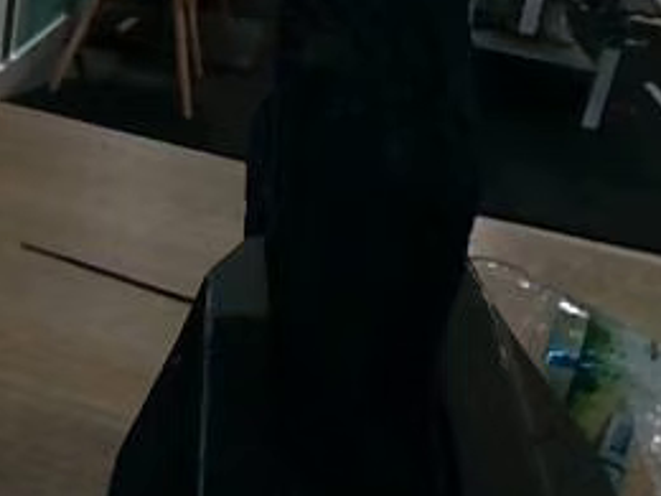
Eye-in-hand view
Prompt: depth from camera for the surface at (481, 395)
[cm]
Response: 7.5 centimeters

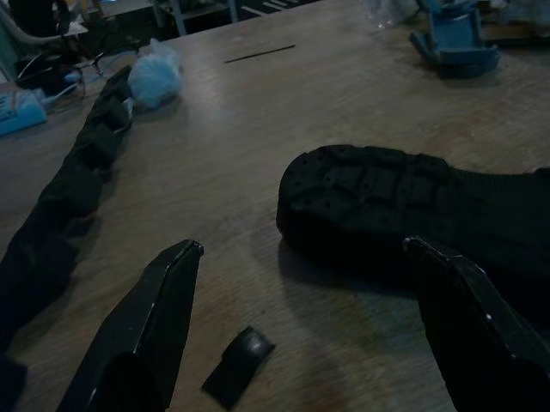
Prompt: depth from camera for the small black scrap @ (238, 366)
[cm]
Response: 16.1 centimeters

